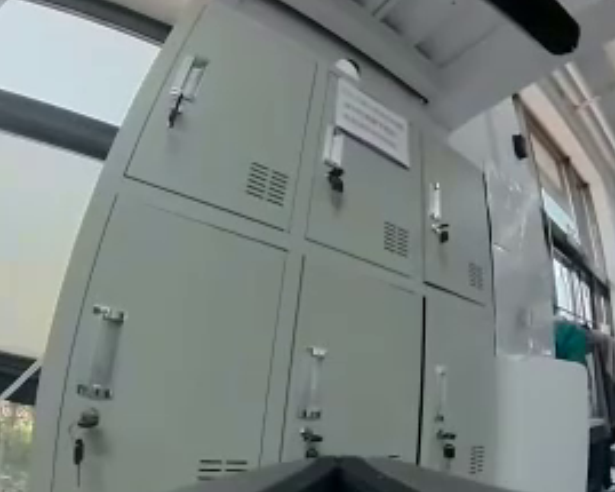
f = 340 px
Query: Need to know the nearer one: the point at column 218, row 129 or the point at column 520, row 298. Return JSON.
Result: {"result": "point at column 218, row 129"}
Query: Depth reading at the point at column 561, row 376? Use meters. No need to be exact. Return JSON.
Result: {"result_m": 0.83}
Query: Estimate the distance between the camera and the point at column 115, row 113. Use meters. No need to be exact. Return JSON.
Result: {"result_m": 1.23}
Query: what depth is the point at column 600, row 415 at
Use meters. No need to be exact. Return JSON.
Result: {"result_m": 1.64}
